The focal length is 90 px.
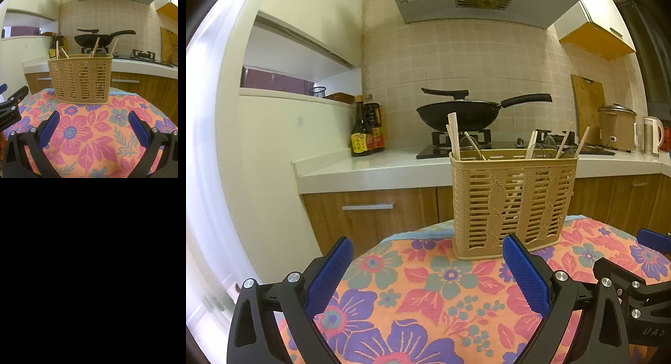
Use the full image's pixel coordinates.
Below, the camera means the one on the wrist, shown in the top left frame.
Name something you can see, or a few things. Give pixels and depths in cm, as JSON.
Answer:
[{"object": "basket", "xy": [79, 78], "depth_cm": 22.9}]

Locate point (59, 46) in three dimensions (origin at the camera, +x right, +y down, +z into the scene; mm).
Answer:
(-316, -451, 787)

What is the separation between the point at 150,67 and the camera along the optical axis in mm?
315

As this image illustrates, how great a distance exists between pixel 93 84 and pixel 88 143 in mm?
152

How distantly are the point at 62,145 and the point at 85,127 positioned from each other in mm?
71

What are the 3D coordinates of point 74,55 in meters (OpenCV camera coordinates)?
(-0.048, -0.112, 0.266)

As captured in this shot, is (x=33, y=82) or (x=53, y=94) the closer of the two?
(x=53, y=94)

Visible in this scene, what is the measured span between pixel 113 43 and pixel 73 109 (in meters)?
0.855

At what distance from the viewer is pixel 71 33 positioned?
851 millimetres

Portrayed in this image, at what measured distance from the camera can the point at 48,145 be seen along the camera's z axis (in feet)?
0.459

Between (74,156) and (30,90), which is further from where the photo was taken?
(30,90)

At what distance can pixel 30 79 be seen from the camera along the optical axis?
1.755 ft

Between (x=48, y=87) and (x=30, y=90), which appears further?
(x=30, y=90)

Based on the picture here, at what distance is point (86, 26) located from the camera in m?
0.782

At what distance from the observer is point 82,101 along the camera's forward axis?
266 mm

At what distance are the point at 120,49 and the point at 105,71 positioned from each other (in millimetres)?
788

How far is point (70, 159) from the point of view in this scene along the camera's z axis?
4.59 inches

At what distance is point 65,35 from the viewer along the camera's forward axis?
0.877m
